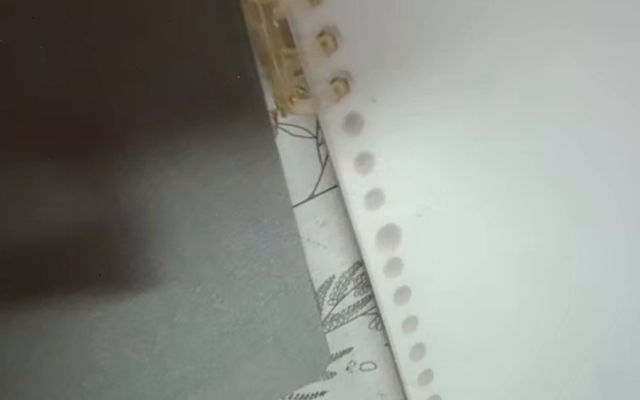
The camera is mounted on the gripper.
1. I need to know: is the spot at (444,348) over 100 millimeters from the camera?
yes
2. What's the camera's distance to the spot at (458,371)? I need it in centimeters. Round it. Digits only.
17
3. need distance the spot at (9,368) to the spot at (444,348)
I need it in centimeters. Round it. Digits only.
11
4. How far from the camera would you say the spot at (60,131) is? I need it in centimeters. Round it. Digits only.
12
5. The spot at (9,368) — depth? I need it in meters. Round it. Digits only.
0.13
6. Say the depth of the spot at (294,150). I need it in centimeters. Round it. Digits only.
13
